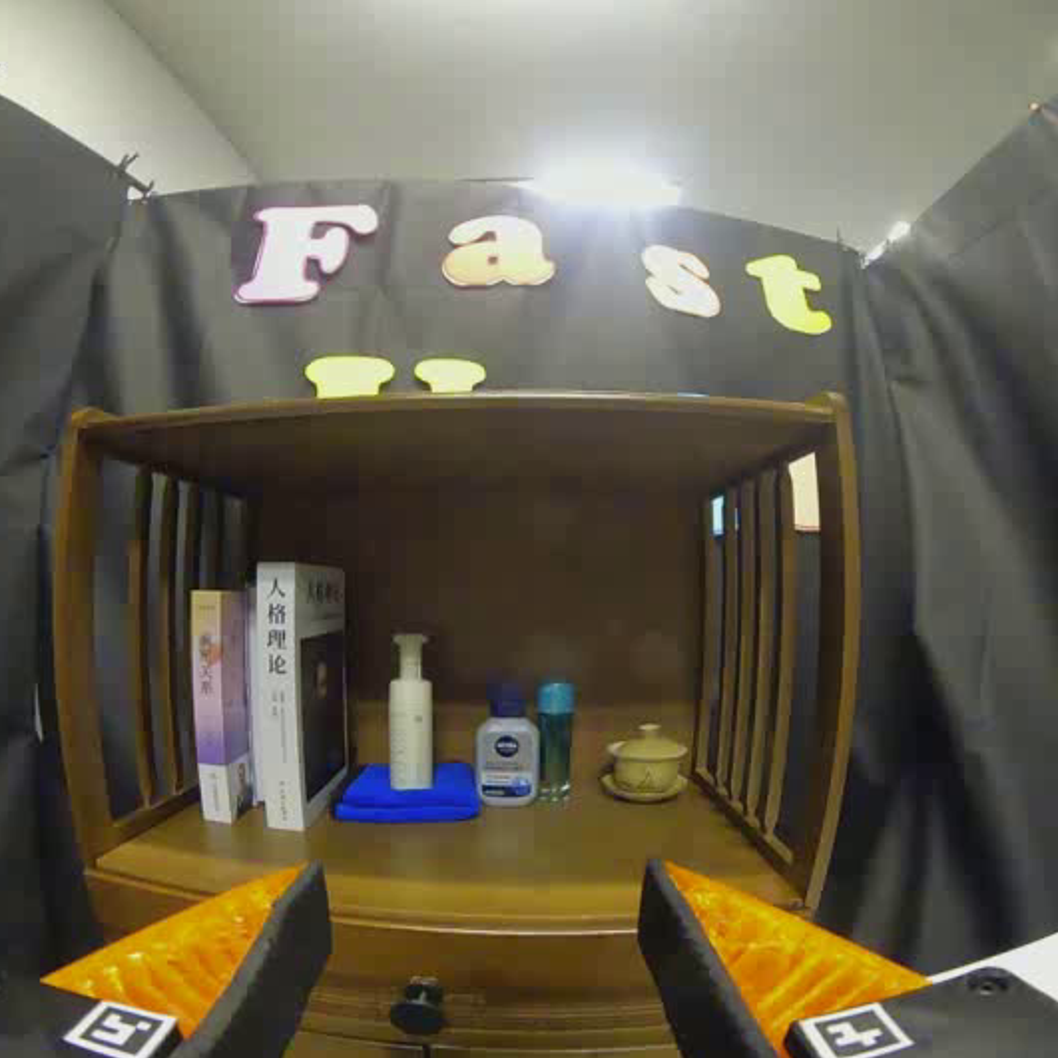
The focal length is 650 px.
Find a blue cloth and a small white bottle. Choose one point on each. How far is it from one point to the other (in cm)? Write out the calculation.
Blue cloth: pixel (447, 803), depth ≈ 57.1 cm
Small white bottle: pixel (411, 694), depth ≈ 62.5 cm
Offset across the image ≈ 11.6 cm
Depth offset = 62.5 - 57.1 = 5.4 cm
Distance = √(offset across the image² + depth offset²) = √(11.6² + 5.4²) = 12.8 cm
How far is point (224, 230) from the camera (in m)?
0.987
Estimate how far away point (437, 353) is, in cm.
106.3
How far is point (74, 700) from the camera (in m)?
0.393
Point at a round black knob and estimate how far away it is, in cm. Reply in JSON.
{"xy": [419, 1019], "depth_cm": 33.1}
